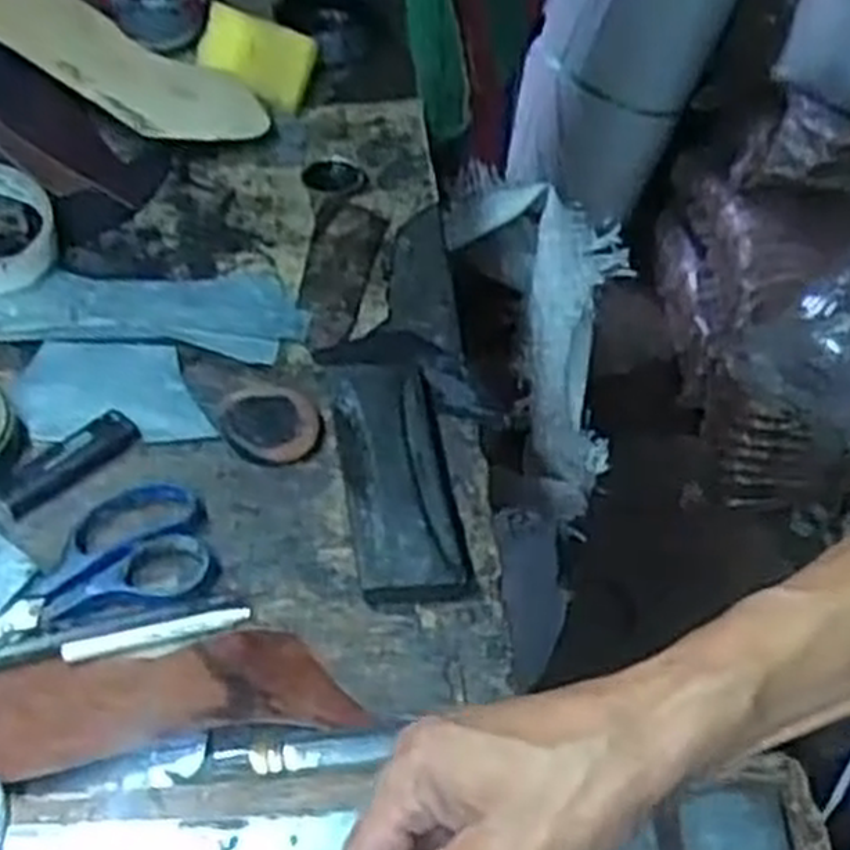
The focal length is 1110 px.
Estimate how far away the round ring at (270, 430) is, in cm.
60.2
